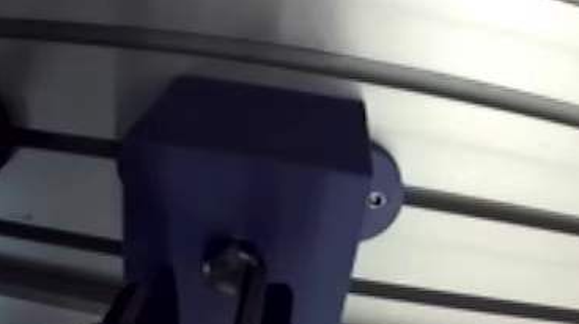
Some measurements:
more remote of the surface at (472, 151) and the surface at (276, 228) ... the surface at (472, 151)
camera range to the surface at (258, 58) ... 0.238 m
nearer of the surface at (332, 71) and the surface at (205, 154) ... the surface at (205, 154)
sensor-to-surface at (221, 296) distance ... 0.187 m
